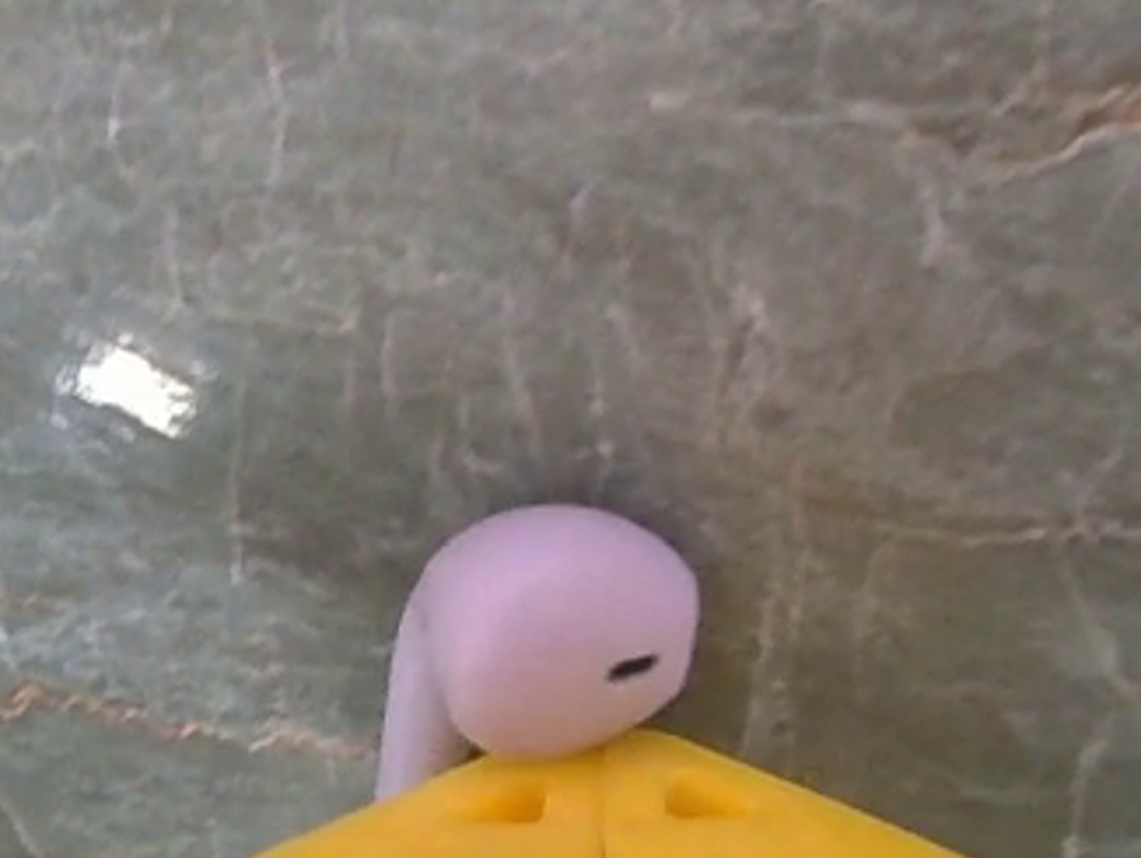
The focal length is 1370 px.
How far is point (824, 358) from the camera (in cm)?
8.1
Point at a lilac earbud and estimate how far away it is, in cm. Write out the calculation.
Location: (551, 621)
Opposite edges: (497, 519), (552, 754)
Span in pixels = √((552 − 497)² + (754 − 519)²) = 241 px
True span ≈ 1.5 cm
Distance = focal length × true span ÷ span in pixels = 1370 × 1.5 ÷ 241 = 8.5 cm
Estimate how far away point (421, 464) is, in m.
0.089
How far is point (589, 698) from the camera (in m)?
0.083
